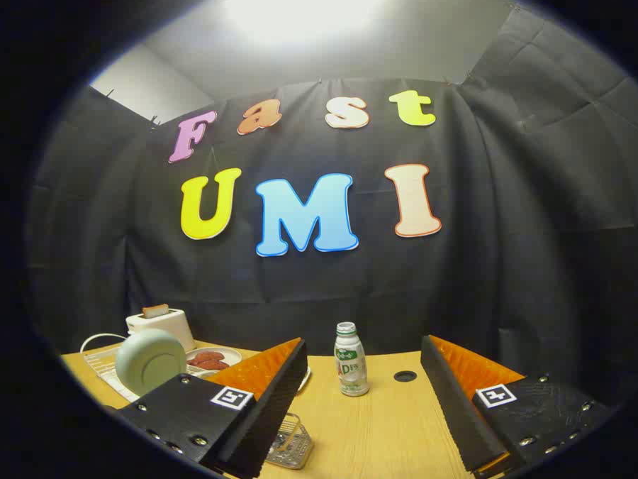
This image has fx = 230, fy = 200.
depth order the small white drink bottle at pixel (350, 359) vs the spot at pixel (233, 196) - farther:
the spot at pixel (233, 196)
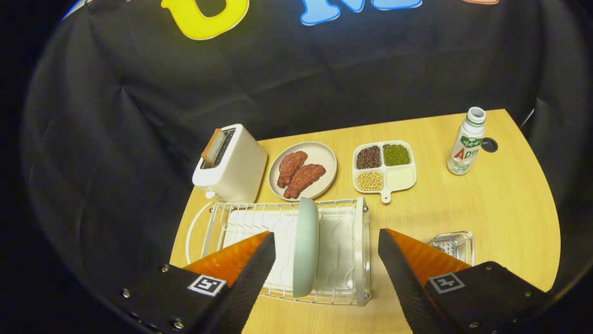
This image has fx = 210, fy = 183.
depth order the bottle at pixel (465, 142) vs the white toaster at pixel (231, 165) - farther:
the white toaster
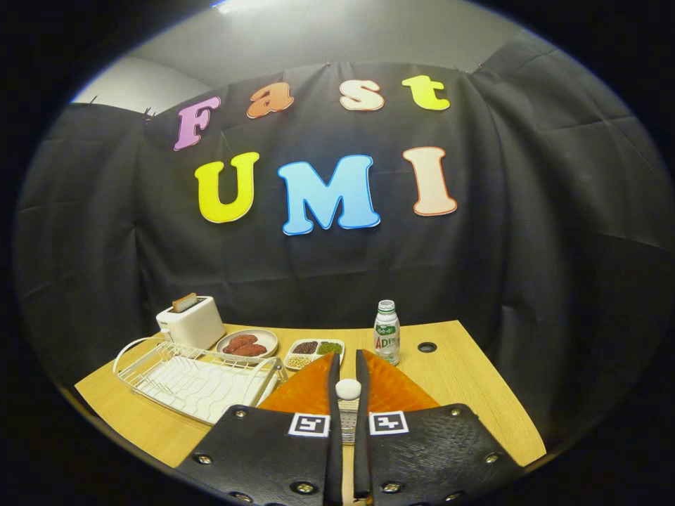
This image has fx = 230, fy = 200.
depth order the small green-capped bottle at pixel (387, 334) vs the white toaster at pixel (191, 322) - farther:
the white toaster
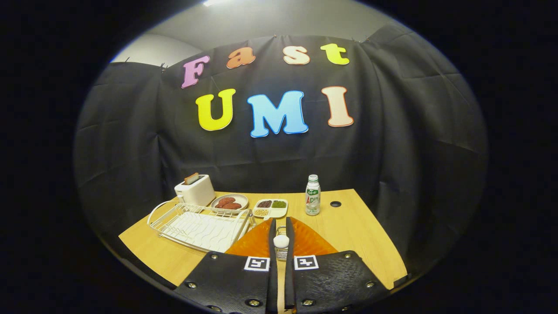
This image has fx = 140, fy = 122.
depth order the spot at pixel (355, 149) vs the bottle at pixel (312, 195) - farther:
the spot at pixel (355, 149)
